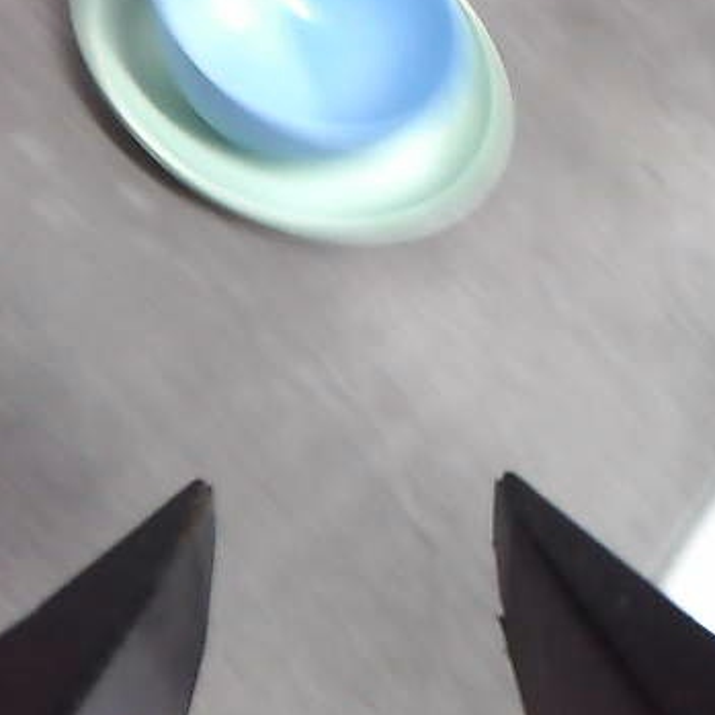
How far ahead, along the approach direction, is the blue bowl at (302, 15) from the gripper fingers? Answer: 37.0 cm
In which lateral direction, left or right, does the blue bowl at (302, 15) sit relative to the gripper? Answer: left
